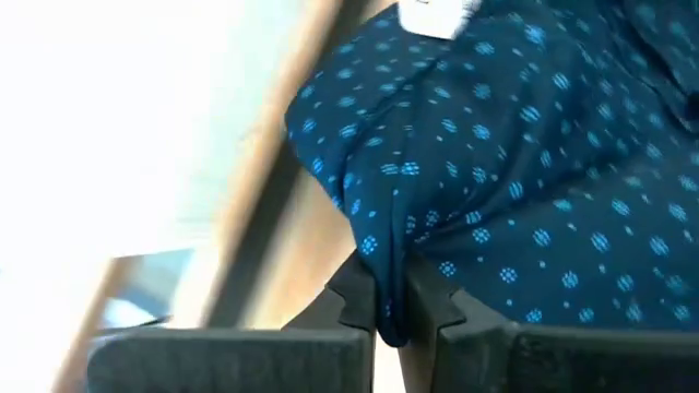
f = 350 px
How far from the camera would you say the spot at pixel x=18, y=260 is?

245mm.

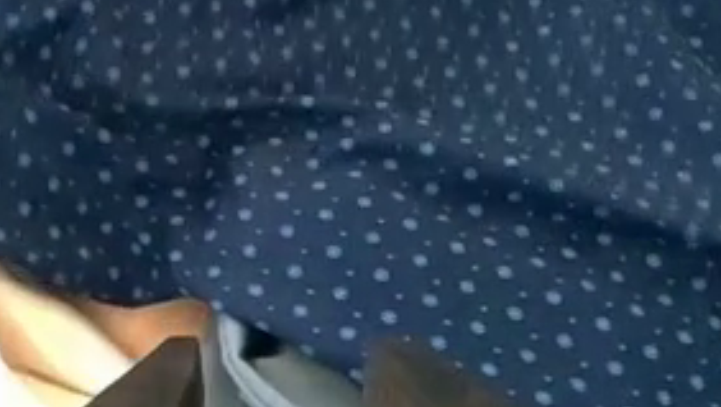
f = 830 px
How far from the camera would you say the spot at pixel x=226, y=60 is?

342mm.

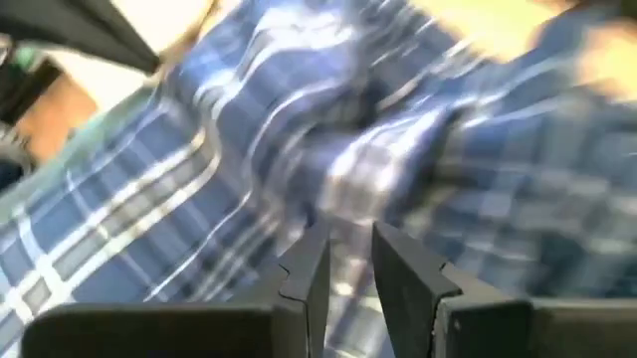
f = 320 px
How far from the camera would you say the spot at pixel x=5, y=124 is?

387mm.

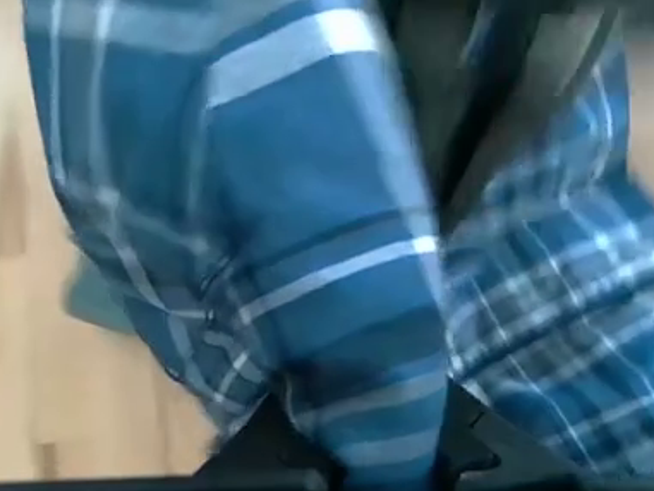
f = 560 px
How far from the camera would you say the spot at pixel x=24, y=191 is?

386mm.

